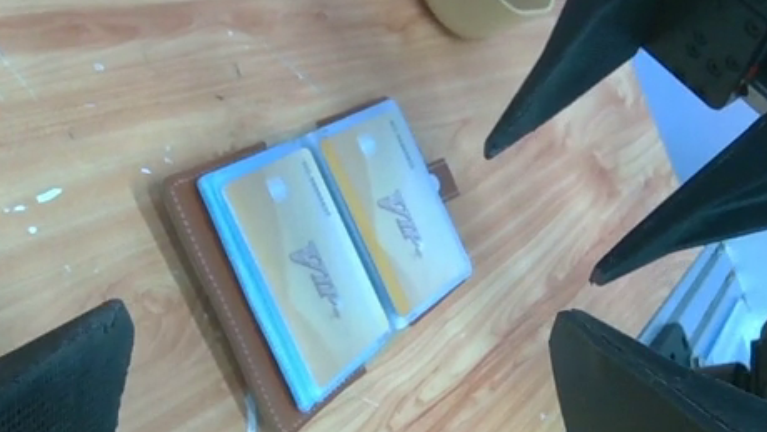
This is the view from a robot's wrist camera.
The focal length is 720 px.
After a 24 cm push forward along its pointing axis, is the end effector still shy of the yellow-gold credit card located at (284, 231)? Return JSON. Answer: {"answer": false}
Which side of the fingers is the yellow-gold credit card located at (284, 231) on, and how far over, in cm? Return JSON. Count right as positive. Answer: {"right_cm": -2.6}
